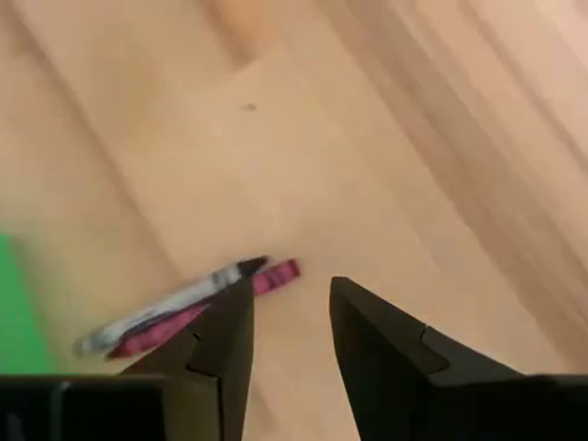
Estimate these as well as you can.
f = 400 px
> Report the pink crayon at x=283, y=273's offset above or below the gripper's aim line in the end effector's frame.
Go 2.1 centimeters down.
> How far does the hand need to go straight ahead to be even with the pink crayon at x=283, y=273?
That'd be 4.9 centimeters.
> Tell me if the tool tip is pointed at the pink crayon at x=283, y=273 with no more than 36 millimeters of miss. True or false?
True
